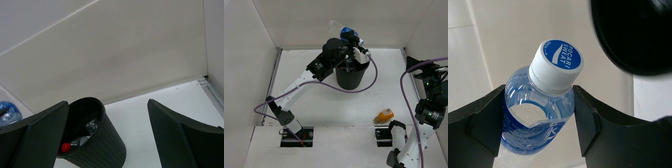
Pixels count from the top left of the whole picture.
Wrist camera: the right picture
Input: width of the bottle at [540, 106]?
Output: Around 5.7 centimetres across.
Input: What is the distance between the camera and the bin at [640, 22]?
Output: Its depth is about 31.7 centimetres.
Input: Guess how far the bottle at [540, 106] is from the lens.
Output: Roughly 11.1 centimetres.
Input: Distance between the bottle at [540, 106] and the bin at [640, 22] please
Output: Around 30.1 centimetres.
